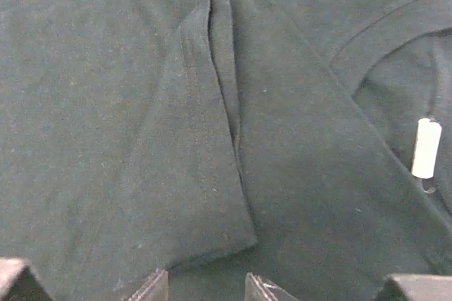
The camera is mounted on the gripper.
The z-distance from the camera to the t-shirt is 183 millimetres.
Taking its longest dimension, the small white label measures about 32 millimetres.
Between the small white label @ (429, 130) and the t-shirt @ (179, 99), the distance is 138 millimetres.
